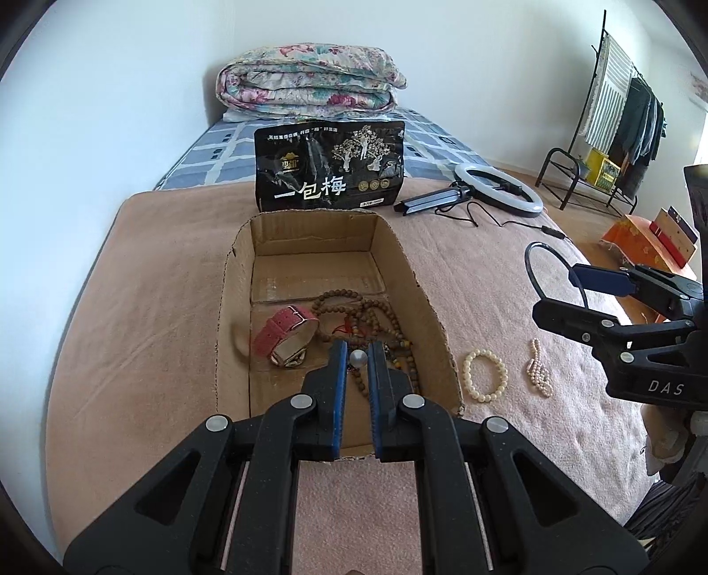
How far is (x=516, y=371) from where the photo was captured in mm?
260

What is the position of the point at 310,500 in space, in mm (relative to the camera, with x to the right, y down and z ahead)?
(-35, 174, 161)

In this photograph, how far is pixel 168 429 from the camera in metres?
0.174

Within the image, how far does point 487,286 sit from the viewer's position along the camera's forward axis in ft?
1.155

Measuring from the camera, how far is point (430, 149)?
78.6cm

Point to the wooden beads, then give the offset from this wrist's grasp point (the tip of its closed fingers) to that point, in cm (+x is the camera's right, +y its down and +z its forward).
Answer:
(375, 322), offset (2.1, 1.0, 14.8)

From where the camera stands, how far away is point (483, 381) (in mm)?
250

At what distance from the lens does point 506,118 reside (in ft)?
4.904

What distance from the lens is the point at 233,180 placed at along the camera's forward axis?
500 mm

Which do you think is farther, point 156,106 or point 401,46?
point 401,46

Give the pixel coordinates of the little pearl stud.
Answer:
[358, 358]

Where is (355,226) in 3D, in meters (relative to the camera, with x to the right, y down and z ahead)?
(0.001, -0.065, 0.337)

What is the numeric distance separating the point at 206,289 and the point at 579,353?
20.00 inches

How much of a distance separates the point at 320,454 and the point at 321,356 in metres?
0.193

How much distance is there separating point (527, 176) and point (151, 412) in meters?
2.480

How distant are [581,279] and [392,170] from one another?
1.099ft

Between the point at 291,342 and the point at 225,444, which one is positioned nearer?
the point at 225,444

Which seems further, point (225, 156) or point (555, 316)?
point (225, 156)

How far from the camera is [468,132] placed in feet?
5.152

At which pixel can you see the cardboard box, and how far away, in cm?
(336, 248), 35.5 cm
